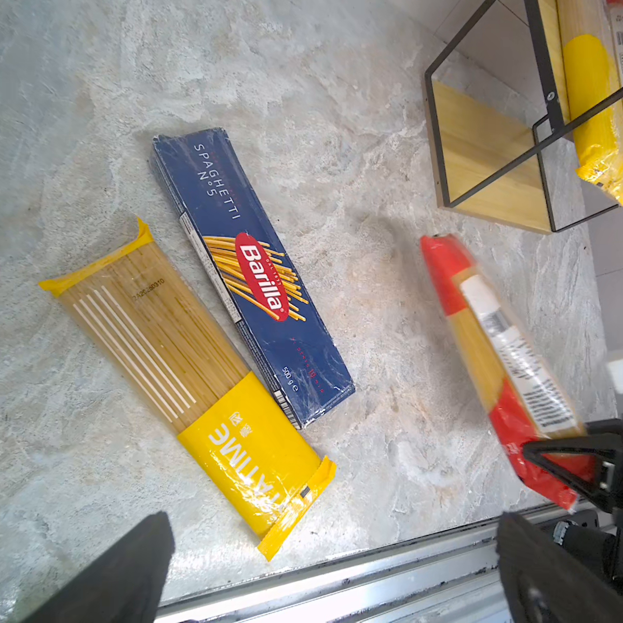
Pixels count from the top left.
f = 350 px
### camera to the Barilla box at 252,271 distance pls
Measure in inches.
~12.4 inches

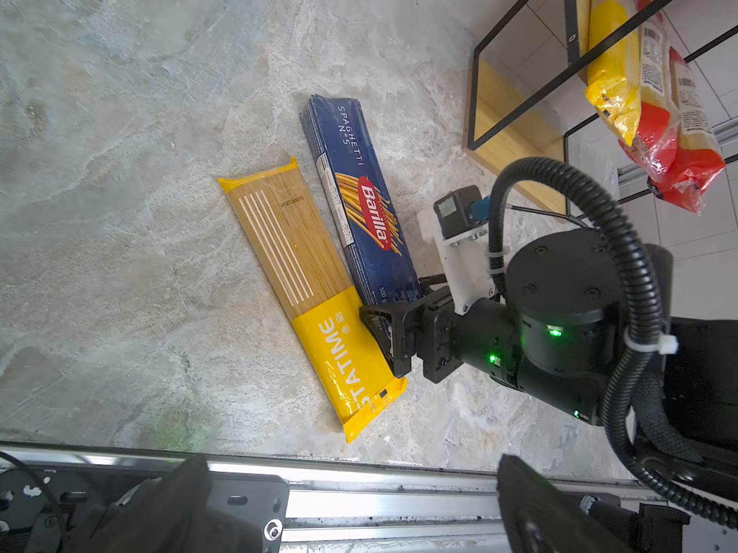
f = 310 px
### camera to the yellow PASTATIME pack at 360,383 distance pls
Measure in inches.
~12.4 inches

